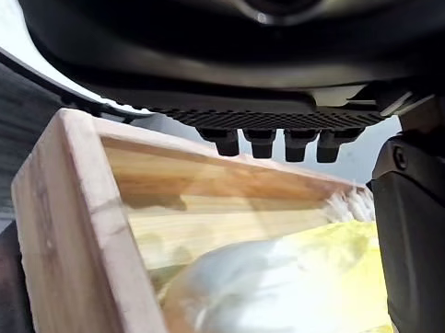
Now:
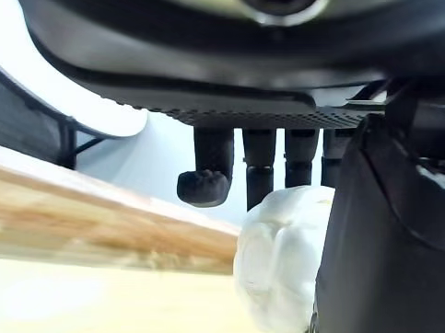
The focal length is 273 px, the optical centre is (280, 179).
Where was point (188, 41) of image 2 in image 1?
on the gripper
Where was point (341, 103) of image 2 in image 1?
on the gripper
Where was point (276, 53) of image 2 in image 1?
on the gripper
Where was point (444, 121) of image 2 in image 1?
moved
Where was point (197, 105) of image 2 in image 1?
on the gripper
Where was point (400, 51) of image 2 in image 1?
on the gripper
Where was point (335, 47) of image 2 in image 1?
on the gripper
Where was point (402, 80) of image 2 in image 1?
on the gripper
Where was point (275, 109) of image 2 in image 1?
on the gripper
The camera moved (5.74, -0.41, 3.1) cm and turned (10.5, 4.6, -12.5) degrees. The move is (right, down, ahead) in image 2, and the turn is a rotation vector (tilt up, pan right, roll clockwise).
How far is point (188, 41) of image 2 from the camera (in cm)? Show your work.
In image 1: it moves with the camera, so can't triangulate
Depth ~ 4.4 cm
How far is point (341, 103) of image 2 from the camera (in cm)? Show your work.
In image 1: it moves with the camera, so can't triangulate
Depth ~ 6.4 cm
